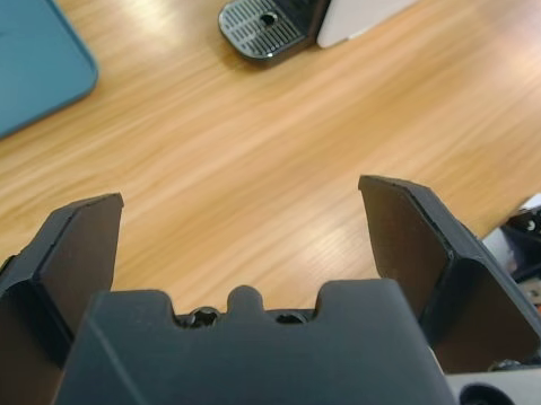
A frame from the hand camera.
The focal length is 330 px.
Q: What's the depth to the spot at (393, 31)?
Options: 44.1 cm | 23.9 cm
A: 44.1 cm
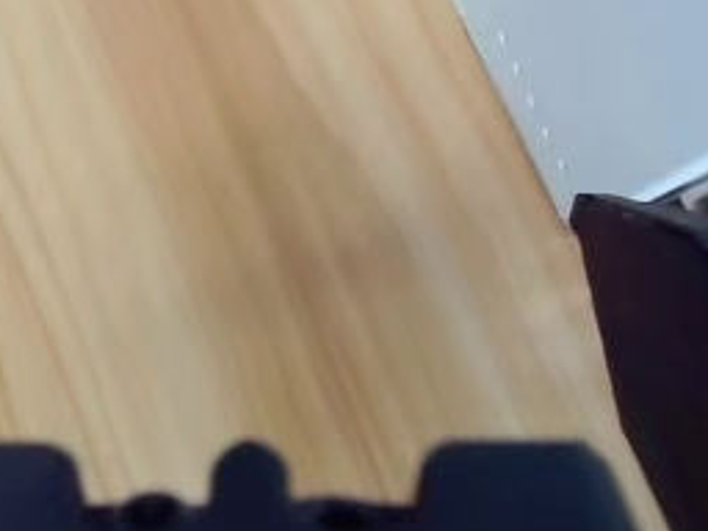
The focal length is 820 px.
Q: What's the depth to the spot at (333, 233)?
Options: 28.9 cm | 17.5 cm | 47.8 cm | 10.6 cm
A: 28.9 cm
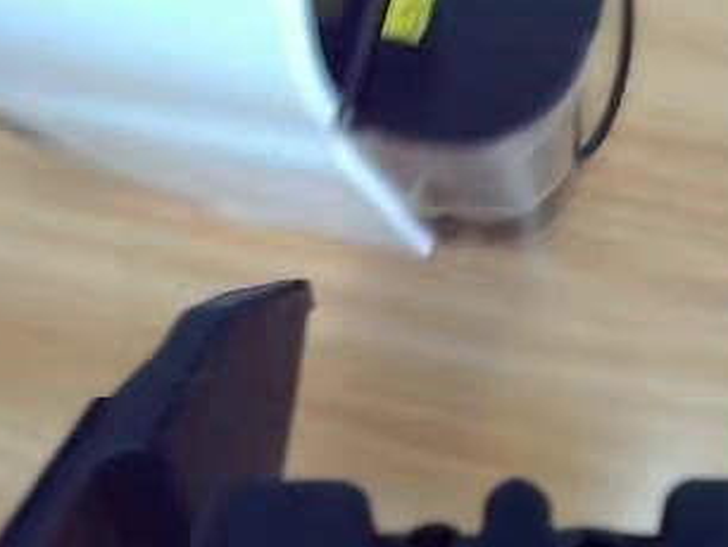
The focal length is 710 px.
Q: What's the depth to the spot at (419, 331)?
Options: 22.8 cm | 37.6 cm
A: 37.6 cm
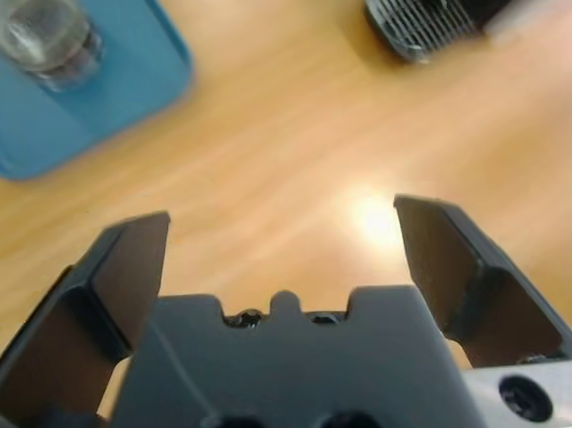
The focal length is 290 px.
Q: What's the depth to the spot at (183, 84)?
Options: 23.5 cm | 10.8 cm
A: 23.5 cm
